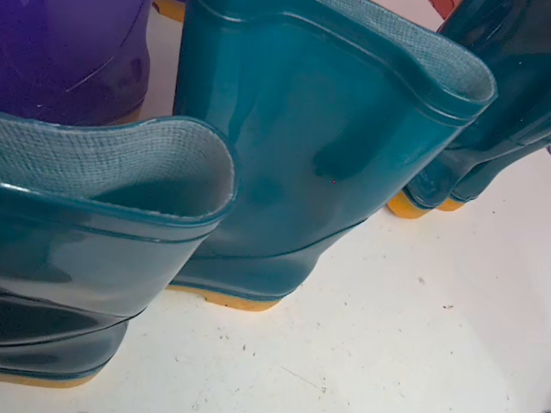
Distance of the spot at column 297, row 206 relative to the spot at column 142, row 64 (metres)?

Close to 0.206 m.

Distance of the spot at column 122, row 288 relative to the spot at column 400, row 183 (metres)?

Close to 0.166 m.

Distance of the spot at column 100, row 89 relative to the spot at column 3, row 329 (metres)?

Close to 0.189 m.

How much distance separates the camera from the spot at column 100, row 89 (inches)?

Depth: 16.1 in.

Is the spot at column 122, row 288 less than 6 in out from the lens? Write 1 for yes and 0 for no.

0

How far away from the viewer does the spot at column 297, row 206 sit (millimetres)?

Depth: 326 mm.

